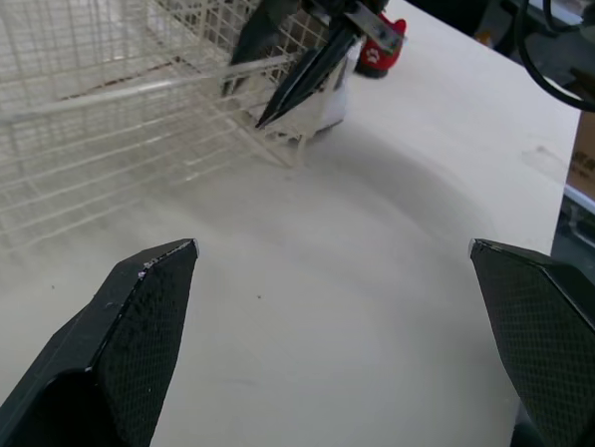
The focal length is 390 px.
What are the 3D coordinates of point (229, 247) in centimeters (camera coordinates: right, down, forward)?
(-4.0, 1.4, 23.1)

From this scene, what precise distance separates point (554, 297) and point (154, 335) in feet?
0.234

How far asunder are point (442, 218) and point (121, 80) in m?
0.269

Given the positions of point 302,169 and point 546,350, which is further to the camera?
point 302,169

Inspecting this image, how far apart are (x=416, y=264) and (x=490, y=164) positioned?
18.4cm

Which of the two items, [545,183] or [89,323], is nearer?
[89,323]

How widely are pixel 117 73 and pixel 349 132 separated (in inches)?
7.62

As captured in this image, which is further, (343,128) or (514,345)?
(343,128)

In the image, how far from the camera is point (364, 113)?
0.375 metres

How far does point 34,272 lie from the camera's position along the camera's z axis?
0.617ft

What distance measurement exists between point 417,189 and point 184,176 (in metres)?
0.184

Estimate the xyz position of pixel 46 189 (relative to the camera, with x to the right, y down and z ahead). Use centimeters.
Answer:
(-13.9, -1.9, 21.7)

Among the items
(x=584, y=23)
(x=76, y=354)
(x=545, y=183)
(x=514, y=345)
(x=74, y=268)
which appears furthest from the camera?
(x=545, y=183)

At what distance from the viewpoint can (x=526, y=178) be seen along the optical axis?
1.284 feet

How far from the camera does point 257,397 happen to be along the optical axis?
180mm

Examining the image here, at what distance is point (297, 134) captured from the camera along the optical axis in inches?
12.17

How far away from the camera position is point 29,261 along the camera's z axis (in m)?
0.190

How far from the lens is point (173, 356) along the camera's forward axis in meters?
0.085

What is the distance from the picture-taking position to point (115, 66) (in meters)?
0.306

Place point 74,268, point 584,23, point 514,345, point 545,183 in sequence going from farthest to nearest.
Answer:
point 545,183 > point 584,23 > point 74,268 > point 514,345

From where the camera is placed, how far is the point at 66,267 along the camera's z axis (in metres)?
0.194

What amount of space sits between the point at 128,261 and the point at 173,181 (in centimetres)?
18.3

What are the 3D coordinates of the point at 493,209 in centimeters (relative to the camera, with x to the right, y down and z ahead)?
(16.9, -1.2, 33.8)
